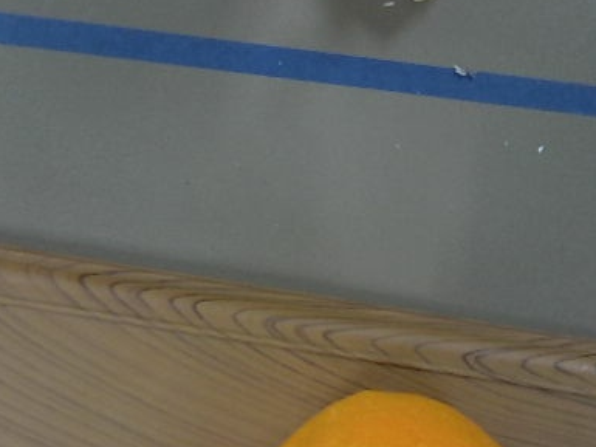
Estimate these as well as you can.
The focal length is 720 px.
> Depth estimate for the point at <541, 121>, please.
22.7 centimetres
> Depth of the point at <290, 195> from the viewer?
22.9 centimetres
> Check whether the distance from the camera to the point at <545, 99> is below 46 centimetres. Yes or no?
yes
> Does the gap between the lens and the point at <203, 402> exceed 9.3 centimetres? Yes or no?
yes
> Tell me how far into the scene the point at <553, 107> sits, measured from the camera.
22.7 centimetres
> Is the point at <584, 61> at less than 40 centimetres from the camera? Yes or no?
yes
